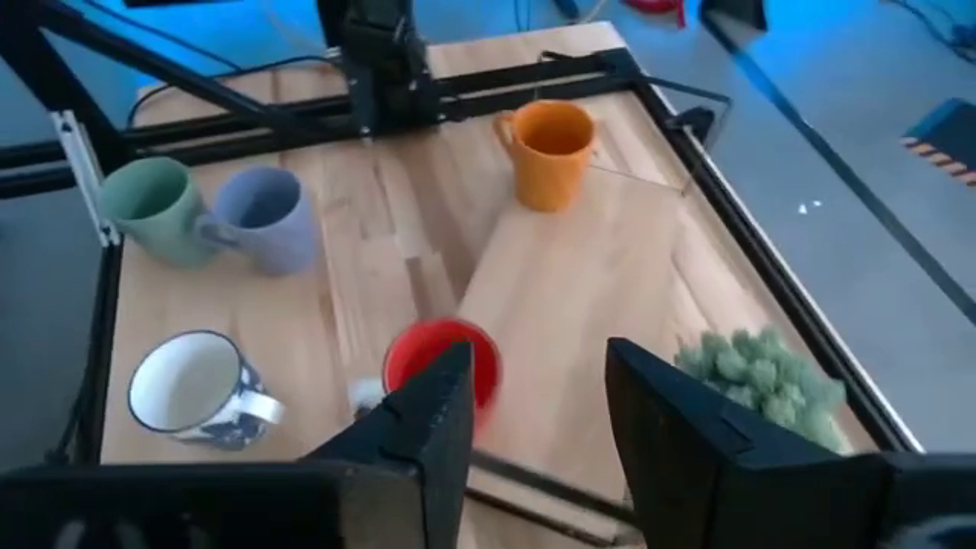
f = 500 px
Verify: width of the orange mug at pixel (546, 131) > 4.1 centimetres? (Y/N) Y
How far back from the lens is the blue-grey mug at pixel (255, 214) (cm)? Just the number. 53.4
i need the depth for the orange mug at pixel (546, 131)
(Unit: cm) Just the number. 55.6
